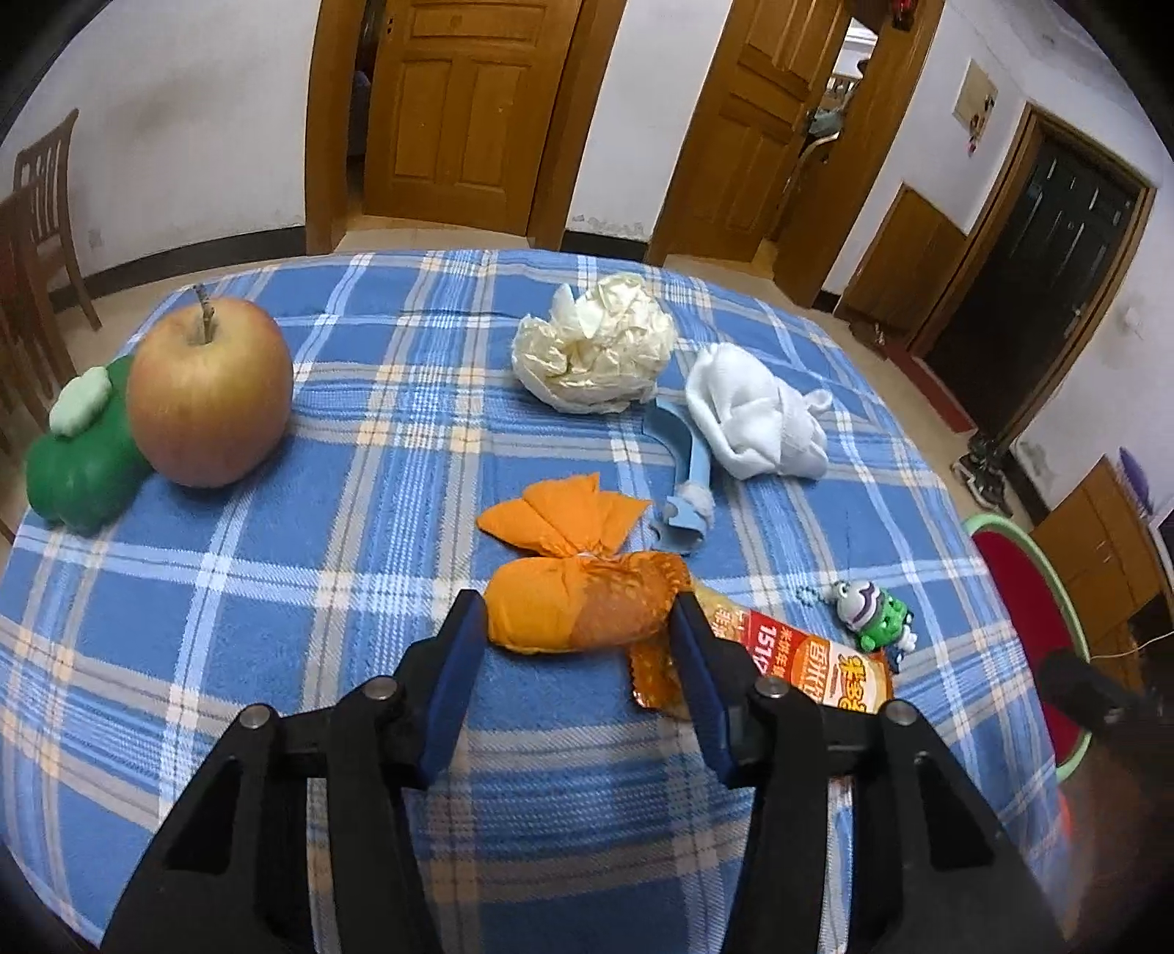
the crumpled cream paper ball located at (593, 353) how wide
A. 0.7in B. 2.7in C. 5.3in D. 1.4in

B. 2.7in

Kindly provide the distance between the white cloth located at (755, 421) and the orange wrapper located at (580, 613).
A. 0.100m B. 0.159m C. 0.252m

A. 0.100m

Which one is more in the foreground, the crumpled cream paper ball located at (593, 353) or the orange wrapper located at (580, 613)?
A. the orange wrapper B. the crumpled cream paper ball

A. the orange wrapper

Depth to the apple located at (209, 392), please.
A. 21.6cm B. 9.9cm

B. 9.9cm

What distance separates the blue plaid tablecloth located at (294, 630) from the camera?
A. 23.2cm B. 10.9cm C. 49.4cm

B. 10.9cm

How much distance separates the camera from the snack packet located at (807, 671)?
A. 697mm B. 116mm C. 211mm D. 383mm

B. 116mm

